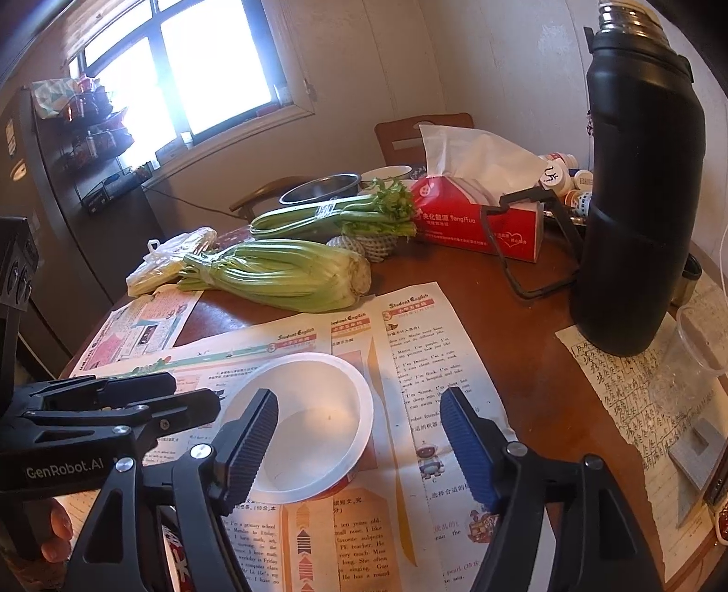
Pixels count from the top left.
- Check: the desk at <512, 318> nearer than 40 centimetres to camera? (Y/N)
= Y
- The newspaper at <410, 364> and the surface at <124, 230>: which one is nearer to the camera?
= newspaper at <410, 364>
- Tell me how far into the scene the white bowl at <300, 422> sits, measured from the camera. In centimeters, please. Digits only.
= 20.6
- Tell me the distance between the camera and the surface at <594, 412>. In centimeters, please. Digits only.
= 15.1
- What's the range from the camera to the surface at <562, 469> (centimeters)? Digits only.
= 6.3
